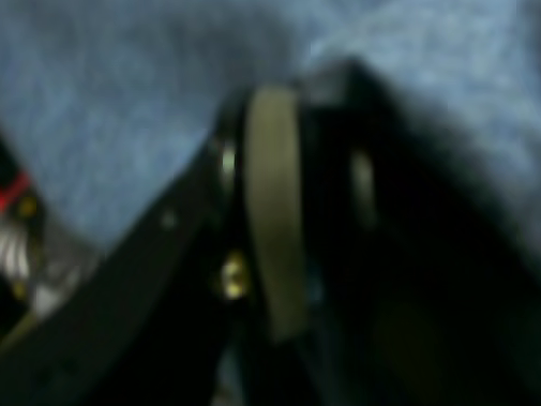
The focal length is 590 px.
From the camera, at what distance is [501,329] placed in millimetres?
62

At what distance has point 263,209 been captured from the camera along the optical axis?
9.2 cm

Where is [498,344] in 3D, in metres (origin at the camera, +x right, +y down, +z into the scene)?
(0.024, 0.015, 0.060)

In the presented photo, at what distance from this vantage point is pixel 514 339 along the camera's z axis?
0.061 metres

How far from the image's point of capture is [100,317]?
0.223ft

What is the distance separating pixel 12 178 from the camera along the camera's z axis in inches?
6.86

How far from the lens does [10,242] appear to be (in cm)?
18.1

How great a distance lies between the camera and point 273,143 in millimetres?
92

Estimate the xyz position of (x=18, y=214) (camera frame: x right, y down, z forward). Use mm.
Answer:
(-73, 3, 178)

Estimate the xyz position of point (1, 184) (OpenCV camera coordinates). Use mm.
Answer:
(-77, -6, 175)

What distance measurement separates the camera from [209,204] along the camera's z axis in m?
0.087

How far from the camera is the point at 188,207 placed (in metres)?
0.086
